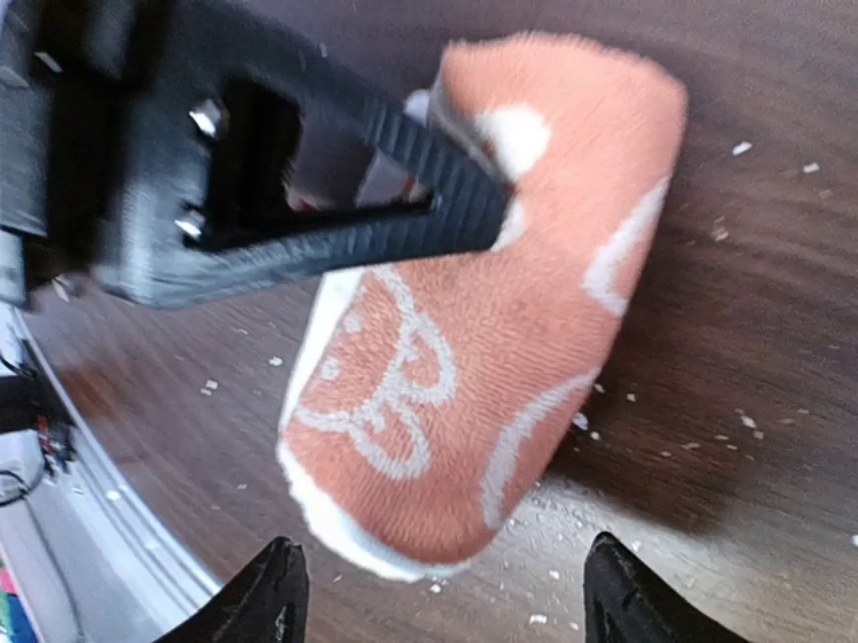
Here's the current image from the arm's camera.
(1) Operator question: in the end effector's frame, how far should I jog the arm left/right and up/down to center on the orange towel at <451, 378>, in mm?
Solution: right: 2 millimetres / up: 36 millimetres
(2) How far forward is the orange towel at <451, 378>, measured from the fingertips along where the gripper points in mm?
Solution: 21 millimetres
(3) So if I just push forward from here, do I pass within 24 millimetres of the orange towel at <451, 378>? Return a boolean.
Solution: false
